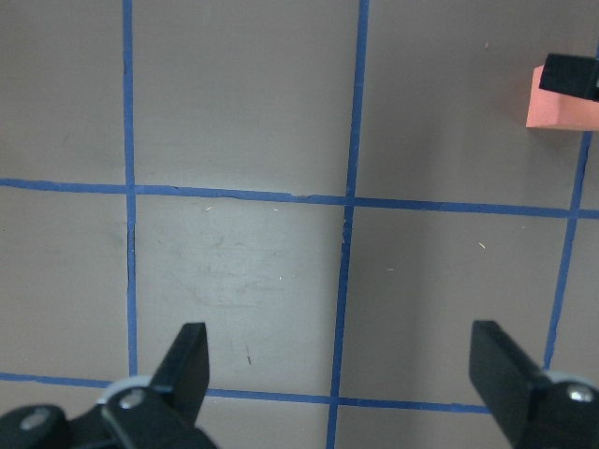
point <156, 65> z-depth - 43 cm
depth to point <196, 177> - 43 cm
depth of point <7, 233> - 45 cm
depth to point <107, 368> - 46 cm
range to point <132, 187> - 44 cm
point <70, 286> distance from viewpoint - 45 cm
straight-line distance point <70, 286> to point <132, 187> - 12 cm
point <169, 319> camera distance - 45 cm
